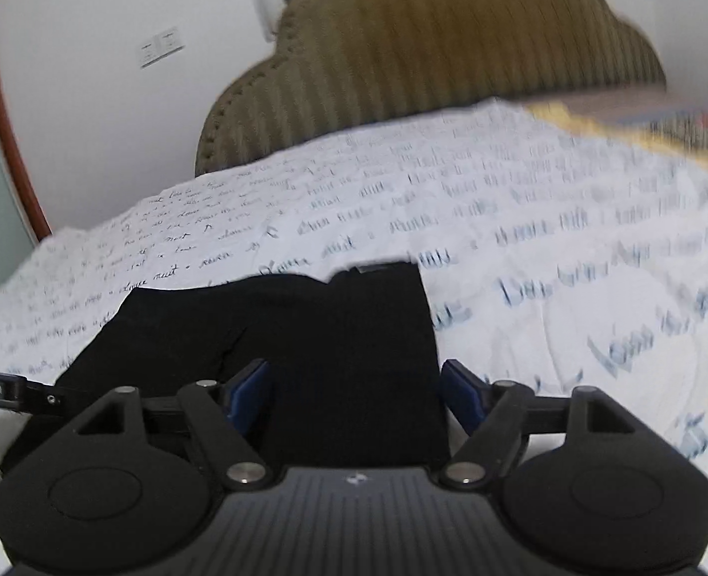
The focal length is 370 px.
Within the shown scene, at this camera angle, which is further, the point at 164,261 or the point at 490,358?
the point at 164,261

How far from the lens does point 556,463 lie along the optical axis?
5.4 cm

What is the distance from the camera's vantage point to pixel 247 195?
59.8 cm

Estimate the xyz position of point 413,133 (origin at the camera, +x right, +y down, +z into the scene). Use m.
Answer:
(0.114, -0.300, 0.678)

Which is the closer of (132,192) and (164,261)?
(164,261)

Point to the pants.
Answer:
(317,328)

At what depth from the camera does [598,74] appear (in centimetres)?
115.1

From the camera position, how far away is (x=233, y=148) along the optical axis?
112.2 cm

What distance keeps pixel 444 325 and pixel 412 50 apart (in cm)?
116.5

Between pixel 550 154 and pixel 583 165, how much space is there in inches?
2.61

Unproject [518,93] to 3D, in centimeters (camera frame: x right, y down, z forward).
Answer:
(61.5, -72.9, 116.5)

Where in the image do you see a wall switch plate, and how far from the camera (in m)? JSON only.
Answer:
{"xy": [163, 47], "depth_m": 0.956}

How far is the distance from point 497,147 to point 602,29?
1.354 metres

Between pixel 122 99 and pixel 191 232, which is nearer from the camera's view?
pixel 191 232

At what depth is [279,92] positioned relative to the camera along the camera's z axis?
1.058 metres

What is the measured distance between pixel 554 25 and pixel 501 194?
1.319 meters

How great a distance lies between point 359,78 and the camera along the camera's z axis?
3.510 feet

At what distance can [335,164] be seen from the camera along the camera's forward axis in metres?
0.601

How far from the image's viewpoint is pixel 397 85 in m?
1.099
